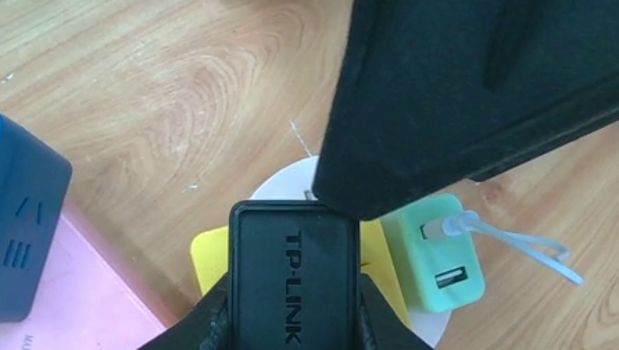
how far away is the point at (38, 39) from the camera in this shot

25.8 centimetres

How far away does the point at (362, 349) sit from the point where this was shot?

10.1 centimetres

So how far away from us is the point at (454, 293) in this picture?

20.6 centimetres

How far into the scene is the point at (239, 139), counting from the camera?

27.2 centimetres

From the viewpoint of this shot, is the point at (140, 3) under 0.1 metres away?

Nope

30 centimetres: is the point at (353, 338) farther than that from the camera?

Nope

